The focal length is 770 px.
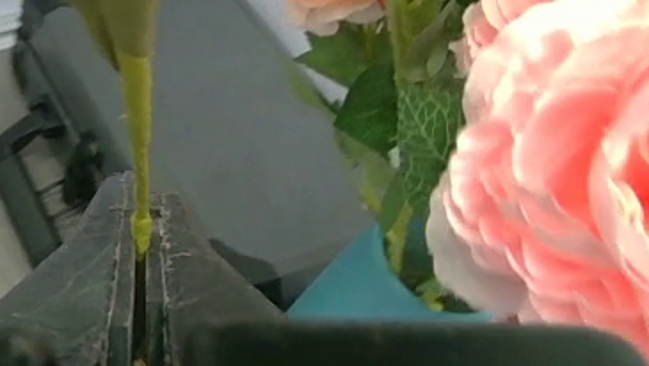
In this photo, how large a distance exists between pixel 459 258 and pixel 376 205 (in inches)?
9.41

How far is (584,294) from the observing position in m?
0.133

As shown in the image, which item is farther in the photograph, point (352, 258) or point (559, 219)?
point (352, 258)

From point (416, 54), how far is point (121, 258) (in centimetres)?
18.2

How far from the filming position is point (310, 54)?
320 mm

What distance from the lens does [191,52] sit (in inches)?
24.11

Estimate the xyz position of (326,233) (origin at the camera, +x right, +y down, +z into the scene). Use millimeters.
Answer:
(-1, 34, 543)

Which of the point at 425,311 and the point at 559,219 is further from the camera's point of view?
the point at 425,311

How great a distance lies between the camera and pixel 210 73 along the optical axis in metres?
0.605

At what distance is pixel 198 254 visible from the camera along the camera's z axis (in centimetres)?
10.6

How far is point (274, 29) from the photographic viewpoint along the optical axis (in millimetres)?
723

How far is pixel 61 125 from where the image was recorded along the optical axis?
0.572 m

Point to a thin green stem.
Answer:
[134,114]

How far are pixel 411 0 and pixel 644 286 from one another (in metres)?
0.149

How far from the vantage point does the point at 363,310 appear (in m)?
0.408

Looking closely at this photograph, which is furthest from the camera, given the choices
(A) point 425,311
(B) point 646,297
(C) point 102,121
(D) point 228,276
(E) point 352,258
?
(C) point 102,121

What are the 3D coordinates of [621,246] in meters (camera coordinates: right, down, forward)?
(0.041, 0.009, 0.122)

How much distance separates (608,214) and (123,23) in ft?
0.250
